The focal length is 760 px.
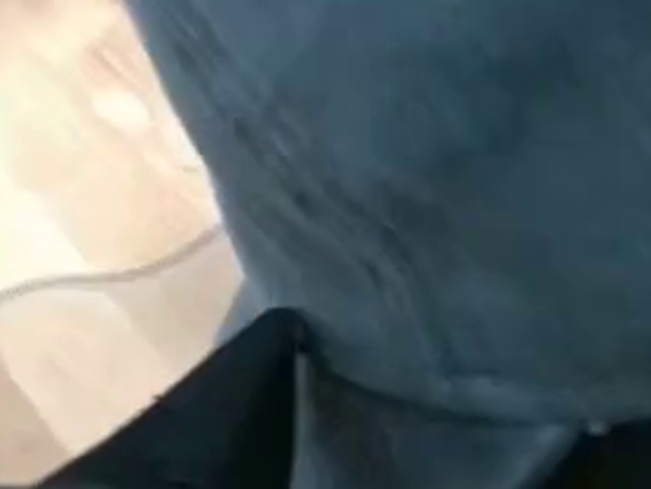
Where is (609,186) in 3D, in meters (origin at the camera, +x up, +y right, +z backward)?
(0.006, 0.028, -0.075)

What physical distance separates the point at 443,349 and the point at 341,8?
40 mm

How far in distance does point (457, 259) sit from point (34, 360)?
0.236 m

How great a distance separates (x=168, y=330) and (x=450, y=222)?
20.8 cm

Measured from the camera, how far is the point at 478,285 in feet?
0.275

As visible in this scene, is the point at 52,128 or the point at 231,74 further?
the point at 52,128

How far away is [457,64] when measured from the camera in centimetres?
7.9

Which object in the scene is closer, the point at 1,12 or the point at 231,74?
the point at 231,74

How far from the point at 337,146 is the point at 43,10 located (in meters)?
0.350

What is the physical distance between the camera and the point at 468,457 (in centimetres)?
9.1

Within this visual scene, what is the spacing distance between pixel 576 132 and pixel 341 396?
0.046m

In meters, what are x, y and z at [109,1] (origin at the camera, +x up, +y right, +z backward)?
(0.124, -0.110, -0.378)

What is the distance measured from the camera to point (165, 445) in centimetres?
6.6

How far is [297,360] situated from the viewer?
9.6 cm

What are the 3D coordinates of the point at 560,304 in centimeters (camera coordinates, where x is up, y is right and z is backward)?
(-0.6, 2.4, -8.0)

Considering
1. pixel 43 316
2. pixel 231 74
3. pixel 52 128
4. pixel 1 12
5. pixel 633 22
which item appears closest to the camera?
pixel 633 22

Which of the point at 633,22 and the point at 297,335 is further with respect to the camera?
the point at 297,335

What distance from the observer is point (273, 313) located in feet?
0.326

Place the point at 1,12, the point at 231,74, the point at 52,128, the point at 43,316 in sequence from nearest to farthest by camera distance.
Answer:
1. the point at 231,74
2. the point at 43,316
3. the point at 52,128
4. the point at 1,12

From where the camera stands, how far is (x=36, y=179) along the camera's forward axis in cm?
32.6

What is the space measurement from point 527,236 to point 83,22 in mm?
346

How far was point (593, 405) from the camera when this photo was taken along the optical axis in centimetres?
7.5

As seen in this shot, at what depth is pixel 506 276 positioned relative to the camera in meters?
0.082
